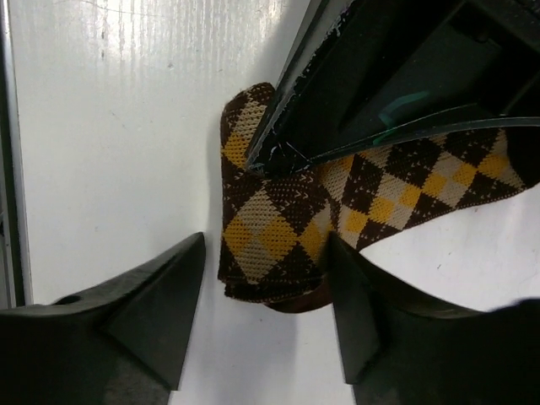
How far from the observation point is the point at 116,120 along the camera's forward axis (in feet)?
0.47

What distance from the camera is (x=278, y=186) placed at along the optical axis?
0.13 m

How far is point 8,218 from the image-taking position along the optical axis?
0.14 metres

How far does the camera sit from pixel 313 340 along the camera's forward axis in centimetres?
19.0

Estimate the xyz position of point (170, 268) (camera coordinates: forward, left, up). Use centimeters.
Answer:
(10.3, 3.3, -2.1)

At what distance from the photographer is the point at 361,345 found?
8.6 centimetres

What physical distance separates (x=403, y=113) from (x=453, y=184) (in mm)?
83

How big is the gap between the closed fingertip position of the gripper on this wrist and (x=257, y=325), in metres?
0.06

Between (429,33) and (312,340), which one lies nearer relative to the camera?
(429,33)

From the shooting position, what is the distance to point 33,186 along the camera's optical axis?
143 mm

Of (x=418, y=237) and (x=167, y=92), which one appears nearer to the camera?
(x=167, y=92)

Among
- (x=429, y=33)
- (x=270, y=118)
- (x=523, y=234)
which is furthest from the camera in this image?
(x=523, y=234)

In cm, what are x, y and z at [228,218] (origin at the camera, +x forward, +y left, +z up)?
(13.7, 2.0, -0.7)

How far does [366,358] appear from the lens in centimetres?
8.1

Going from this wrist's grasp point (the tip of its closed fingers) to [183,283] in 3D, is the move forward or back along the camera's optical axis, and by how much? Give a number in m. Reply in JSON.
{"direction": "back", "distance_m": 0.034}

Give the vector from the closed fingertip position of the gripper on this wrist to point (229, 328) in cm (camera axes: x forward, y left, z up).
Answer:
(2.8, 2.0, -5.0)

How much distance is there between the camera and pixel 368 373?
8.0 cm

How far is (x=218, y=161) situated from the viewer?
0.515 feet

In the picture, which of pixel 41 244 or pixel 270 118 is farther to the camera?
pixel 41 244

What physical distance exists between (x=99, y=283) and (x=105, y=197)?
1.68 inches

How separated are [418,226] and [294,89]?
4.85 inches

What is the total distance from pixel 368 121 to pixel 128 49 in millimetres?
104

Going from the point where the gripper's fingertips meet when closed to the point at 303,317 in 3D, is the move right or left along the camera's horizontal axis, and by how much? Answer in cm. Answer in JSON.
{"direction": "right", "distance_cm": 2.0}

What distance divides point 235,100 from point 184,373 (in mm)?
145

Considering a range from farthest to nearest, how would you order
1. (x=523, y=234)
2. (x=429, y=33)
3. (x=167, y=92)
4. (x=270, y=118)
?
(x=523, y=234) → (x=167, y=92) → (x=270, y=118) → (x=429, y=33)

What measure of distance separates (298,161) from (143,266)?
6.4 centimetres

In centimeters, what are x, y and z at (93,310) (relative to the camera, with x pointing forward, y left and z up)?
(6.6, 3.7, -2.2)
